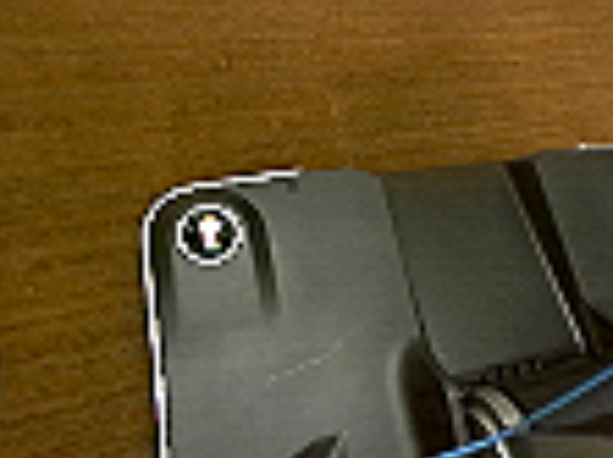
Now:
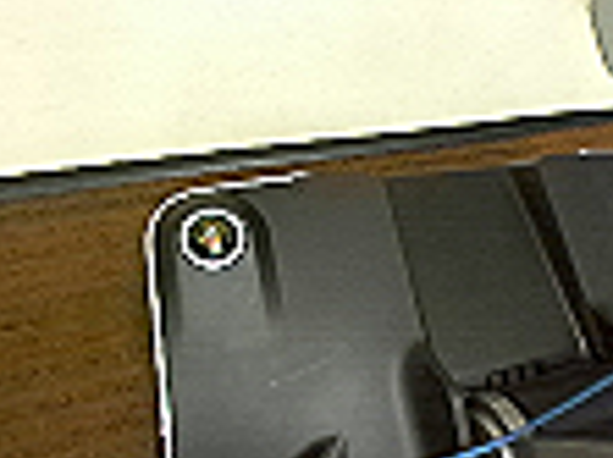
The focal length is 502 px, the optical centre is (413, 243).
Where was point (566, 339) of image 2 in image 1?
[560, 332]
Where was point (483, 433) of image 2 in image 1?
[478, 427]
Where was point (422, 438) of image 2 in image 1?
[418, 433]
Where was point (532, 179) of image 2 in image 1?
[527, 173]
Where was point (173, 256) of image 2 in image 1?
[168, 251]
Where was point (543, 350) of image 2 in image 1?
[538, 344]
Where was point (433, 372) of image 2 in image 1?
[428, 367]
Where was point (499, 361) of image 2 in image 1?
[494, 355]
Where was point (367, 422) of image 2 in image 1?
[363, 416]
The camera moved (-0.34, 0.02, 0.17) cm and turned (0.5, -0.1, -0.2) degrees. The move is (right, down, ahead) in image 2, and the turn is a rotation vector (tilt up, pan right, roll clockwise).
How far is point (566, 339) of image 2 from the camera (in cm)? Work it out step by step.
In image 1: (560, 332)
Lens distortion: small
With the camera's turn undone = (560, 332) rotated by (-0.5, 0.1, 0.2) degrees = (561, 337)
Shift in x = 561 - 566 = -5 px, too small to triangulate
Estimated depth: about 54.9 cm
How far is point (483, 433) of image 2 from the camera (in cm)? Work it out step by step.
In image 1: (478, 427)
Lens distortion: small
With the camera's turn undone = (478, 427) rotated by (-0.5, 0.1, 0.2) degrees = (478, 432)
Shift in x = 478 - 483 = -5 px, too small to triangulate
Estimated depth: about 39.7 cm
